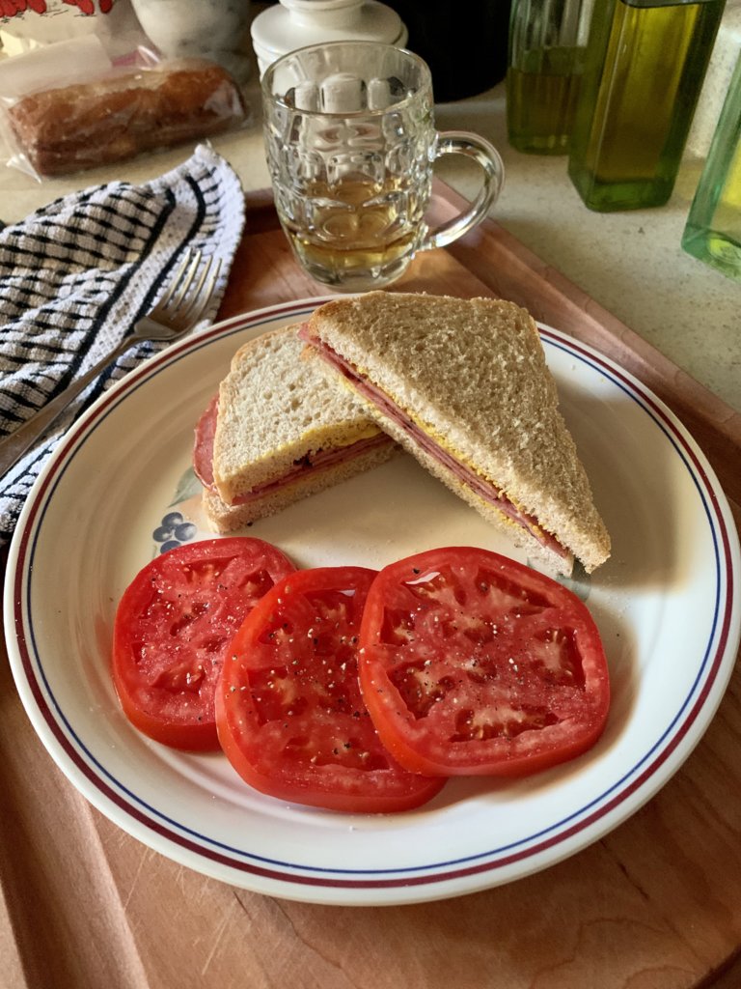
Prompt: How long is the sandwich half located at (x=470, y=410) from one end to the other? Answer in a sentence.
Response: Physically, the sandwich half located at (x=470, y=410) is about 15.1 centimetres in length.

Prompt: In the real world, how long is the loaf of bread? Answer in a sentence.
Response: A ruler laid along the loaf of bread would read about 13.3 centimetres.

Prompt: I want to know how far the mug handle is from the camera. Tell me briefly.
Response: The depth of the mug handle is 56.5 centimetres.

Prompt: Planning a pinch grasp on the mug handle: how wide is it? Tell me briefly.
Response: The mug handle is roughly 3.6 centimetres across.

Prompt: Between the dimpled glass mug located at (x=361, y=160) and the loaf of bread located at (x=124, y=116), how far is it? Answer in a sentence.
Response: Going straight from the loaf of bread located at (x=124, y=116) to the dimpled glass mug located at (x=361, y=160) covers 19.5 centimetres.

Prompt: Which one is farther, camera-wise: the dimpled glass mug or the loaf of bread? Answer in a sentence.
Response: Of the dimpled glass mug and the loaf of bread, the one farther from the camera is the loaf of bread.

Prompt: How wide is the dimpled glass mug, so I know how far to open the claw? Answer in a sentence.
Response: The breadth of the dimpled glass mug is about 10.5 centimetres.

Prompt: Report the depth value at the sandwich half located at (x=470, y=410). Answer in a sentence.
Response: The estimated depth of the sandwich half located at (x=470, y=410) from the camera is 47.5 centimetres.

